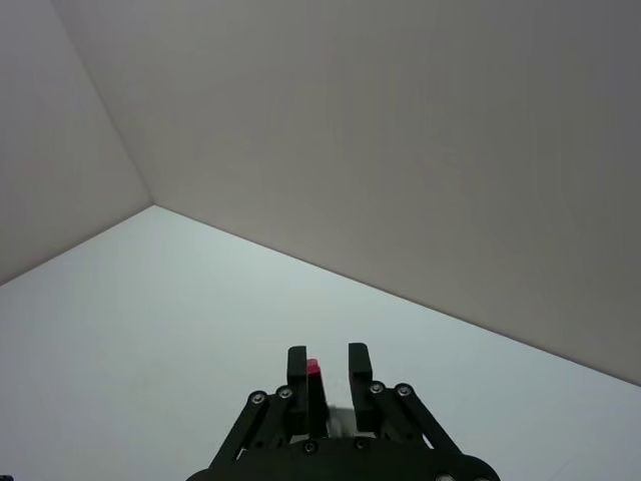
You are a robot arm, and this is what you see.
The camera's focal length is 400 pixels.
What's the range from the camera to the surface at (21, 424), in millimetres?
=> 455
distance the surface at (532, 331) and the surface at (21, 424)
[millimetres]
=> 570
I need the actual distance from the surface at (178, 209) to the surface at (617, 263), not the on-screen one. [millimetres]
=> 771
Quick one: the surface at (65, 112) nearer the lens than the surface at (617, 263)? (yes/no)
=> No
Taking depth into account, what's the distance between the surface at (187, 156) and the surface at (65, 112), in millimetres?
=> 257
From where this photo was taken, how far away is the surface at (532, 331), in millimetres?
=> 373
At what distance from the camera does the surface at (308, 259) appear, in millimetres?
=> 585
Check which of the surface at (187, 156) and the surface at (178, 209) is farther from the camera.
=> surface at (178, 209)
